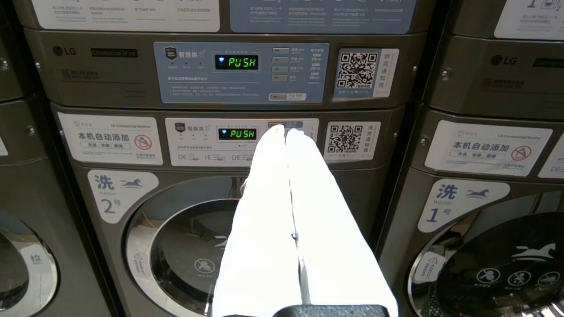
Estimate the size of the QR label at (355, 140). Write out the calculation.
Physical size ~ 9.9 cm
Opposite edges: (325, 142), (376, 140)
Apparent size = sqrt((376 - 325)**2 + (142 - 140)**2) = 51 px
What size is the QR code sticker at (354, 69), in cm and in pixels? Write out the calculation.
Physical size ~ 6.4 cm
Opposite edges: (338, 69), (375, 71)
Apparent size = sqrt((375 - 338)**2 + (71 - 69)**2) = 37 px
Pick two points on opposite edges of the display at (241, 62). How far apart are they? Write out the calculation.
Physical size ~ 6.9 cm
Opposite edges: (215, 62), (257, 62)
Apparent size = 257 - 215 = 42 px
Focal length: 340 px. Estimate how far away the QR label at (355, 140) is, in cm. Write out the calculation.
Depth = focal length * physical size / apparent size = 340 * 9.9 / 51 = 66.0 cm
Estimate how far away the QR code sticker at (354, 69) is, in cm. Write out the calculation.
Depth = focal length * physical size / apparent size = 340 * 6.4 / 37 = 58.8 cm
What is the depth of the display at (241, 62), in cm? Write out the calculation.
Depth = focal length * physical size / apparent size = 340 * 6.9 / 42 = 55.9 cm
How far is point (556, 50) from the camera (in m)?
0.522
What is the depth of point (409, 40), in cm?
54.7
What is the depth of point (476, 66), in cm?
55.1
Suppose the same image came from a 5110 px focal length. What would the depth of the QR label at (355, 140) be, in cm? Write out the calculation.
Depth = focal length * physical size / apparent size = 5110 * 9.9 / 51 = 991.9 cm
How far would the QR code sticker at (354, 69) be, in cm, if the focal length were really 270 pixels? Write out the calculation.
Depth = focal length * physical size / apparent size = 270 * 6.4 / 37 = 46.7 cm
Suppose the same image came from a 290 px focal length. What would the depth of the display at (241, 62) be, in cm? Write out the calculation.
Depth = focal length * physical size / apparent size = 290 * 6.9 / 42 = 47.6 cm
